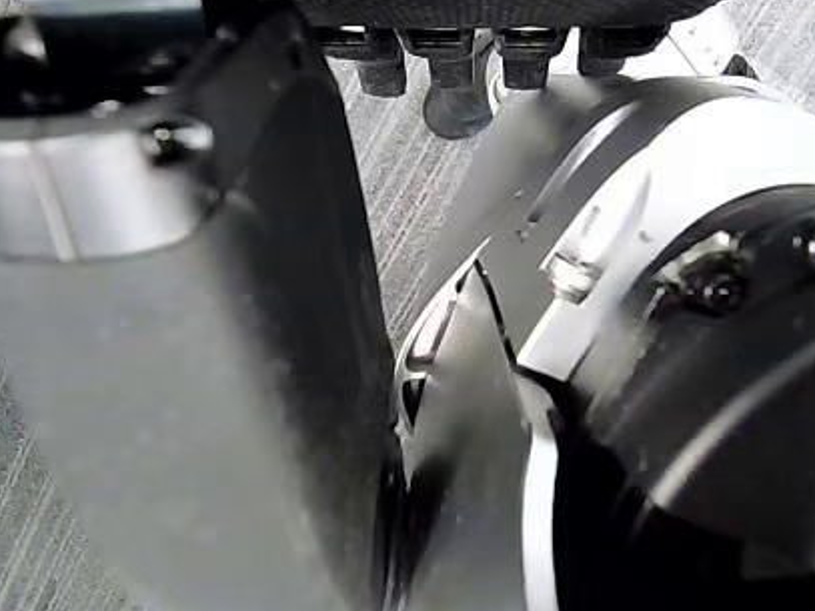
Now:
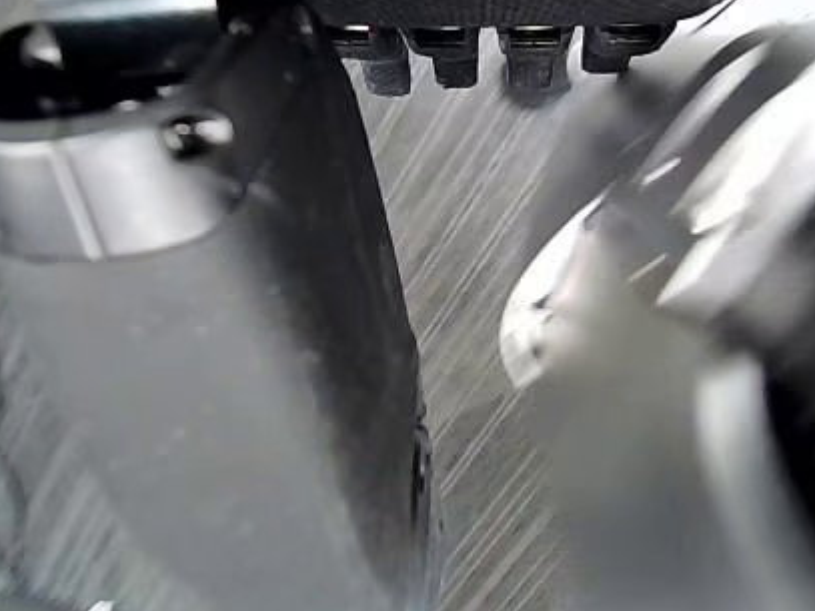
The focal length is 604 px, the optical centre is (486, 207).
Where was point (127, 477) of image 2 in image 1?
on the gripper
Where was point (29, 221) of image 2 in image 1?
on the gripper
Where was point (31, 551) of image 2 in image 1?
out of view
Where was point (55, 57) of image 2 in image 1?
on the gripper
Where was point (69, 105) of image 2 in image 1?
on the gripper
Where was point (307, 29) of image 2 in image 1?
on the gripper
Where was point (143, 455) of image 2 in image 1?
on the gripper
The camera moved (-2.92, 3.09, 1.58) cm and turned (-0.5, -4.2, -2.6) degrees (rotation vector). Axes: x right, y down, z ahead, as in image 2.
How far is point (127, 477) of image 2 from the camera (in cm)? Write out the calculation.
Same point in image 1: it moves with the camera, so can't triangulate
Depth by eye: about 6.0 cm
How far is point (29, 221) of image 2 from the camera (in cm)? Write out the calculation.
Same point in image 1: it moves with the camera, so can't triangulate
Depth by eye: about 4.7 cm
